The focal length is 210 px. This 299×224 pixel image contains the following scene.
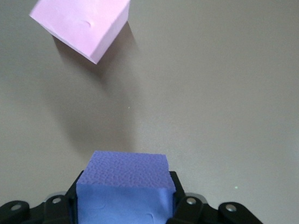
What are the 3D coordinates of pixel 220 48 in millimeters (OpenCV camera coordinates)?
(86, -77, 254)

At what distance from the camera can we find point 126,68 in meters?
0.241

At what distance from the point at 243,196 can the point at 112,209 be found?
0.225 m

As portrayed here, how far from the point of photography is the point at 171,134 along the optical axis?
0.848 ft

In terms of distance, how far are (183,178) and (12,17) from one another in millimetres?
273

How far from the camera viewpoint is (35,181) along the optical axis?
24.3 cm

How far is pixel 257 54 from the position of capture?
0.261 metres

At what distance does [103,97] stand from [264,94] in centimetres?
20.0

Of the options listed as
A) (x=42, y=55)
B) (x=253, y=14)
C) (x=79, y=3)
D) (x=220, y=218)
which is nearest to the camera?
(x=220, y=218)

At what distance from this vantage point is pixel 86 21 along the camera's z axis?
17.4cm

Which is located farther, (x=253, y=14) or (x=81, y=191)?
(x=253, y=14)

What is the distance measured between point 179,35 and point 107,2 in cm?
10.0

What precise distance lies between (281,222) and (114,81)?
0.974 feet

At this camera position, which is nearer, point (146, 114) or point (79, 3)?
point (79, 3)

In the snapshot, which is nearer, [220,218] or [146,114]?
[220,218]

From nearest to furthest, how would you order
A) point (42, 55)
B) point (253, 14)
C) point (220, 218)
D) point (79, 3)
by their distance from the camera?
point (220, 218)
point (79, 3)
point (42, 55)
point (253, 14)

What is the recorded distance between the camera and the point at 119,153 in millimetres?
178

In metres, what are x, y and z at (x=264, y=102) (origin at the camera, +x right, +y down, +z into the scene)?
(0.146, -0.012, 0.271)

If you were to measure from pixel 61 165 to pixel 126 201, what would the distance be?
15.2 cm

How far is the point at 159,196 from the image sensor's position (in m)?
0.125

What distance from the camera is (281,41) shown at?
0.264 metres

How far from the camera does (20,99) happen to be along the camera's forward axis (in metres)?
0.229

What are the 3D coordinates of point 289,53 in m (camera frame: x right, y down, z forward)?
(0.175, -0.074, 0.267)
